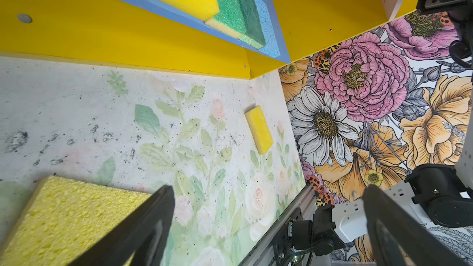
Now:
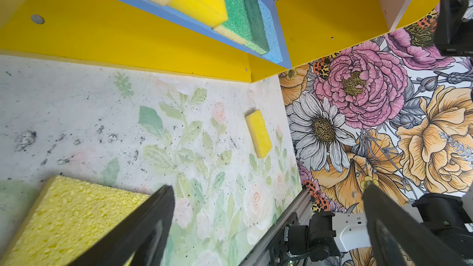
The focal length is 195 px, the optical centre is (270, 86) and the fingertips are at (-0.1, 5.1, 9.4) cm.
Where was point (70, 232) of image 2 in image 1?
[64, 233]
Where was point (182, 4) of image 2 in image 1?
out of view
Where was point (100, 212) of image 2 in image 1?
[96, 212]
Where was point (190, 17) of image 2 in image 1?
[180, 10]
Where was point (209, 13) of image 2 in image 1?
[199, 6]
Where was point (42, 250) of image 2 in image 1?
[36, 250]
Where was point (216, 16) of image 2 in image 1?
[207, 9]
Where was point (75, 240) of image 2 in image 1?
[70, 240]
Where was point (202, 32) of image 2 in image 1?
[194, 26]
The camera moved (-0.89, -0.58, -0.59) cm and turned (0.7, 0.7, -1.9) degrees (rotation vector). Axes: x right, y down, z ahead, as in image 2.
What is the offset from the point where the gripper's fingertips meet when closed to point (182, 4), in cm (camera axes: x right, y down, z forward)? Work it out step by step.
Match in image 1: out of view, so can't triangulate
Depth ≈ 18.7 cm
Right of the camera ≈ -8.4 cm
Down from the camera ≈ -7.3 cm
From the fingertips = (right, down, depth) - fingertips = (-8.4, -7.3, 18.7) - (-0.1, 5.1, 9.4) = (-8.3, -12.4, 9.3) cm
Between the fingers? no
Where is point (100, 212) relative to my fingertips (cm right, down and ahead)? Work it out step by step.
Match in image 1: (96, 212)
Lens distortion: small
Without the rotation = (96, 212) rotated by (-0.7, -0.7, 1.9) degrees = (86, 211)
Parallax in x = 86 - 100 = -14 px
Pixels from centre = 86 - 270 = -184 px
Depth = (focal length · move right - pixels from centre · move ahead) / parallax = (195 · (-0.89) - (-184) · (-0.59)) / (-14) = (-173.55 - 108.56) / (-14) = -282.11 / (-14) = 20.2 cm
Right of the camera ≈ -17.6 cm
Down from the camera ≈ 12.3 cm
From the fingertips = (right, down, depth) - fingertips = (-17.6, 12.3, 20.2) - (-0.1, 5.1, 9.4) = (-17.5, 7.2, 10.8) cm
Between the fingers? no
